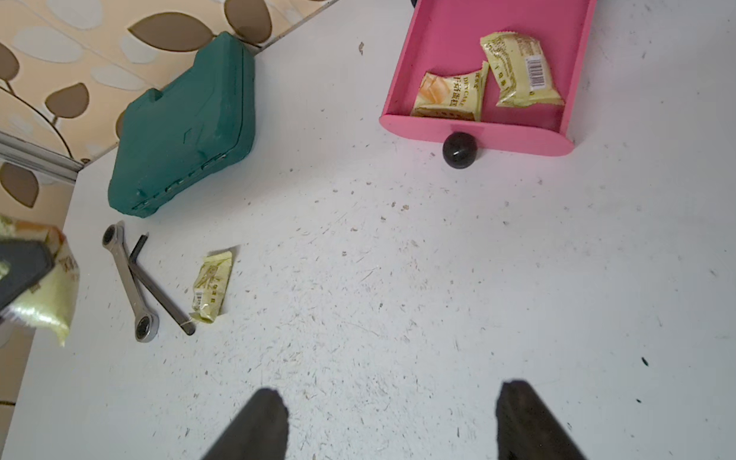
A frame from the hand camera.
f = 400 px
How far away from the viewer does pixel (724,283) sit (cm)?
24.9

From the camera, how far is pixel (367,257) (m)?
0.393

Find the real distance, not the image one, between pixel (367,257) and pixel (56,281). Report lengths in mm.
238

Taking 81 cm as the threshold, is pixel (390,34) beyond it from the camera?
no

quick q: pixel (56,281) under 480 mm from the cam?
yes

